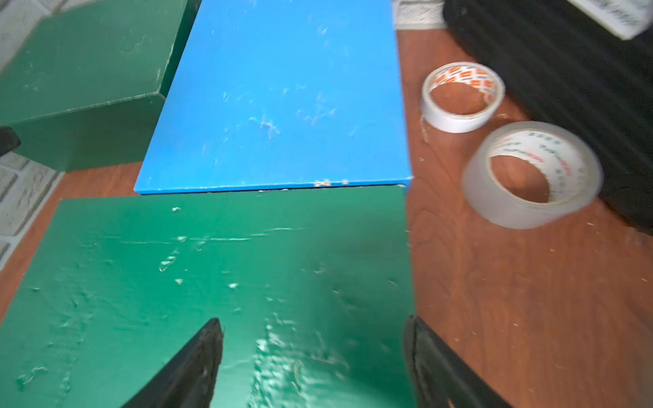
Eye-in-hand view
Q1. Before approaching the tape roll at <536, 142>, how far must I move horizontally and vertically to be lined up? A rough figure will do. Answer in a sentence.
A1. Adjust 23 cm right and 3 cm up.

Q2. How far forward is the tape roll at <536, 142>, measured from the fingertips along where the gripper points? A rough figure will do. Tell me briefly.
A2. Estimated 19 cm.

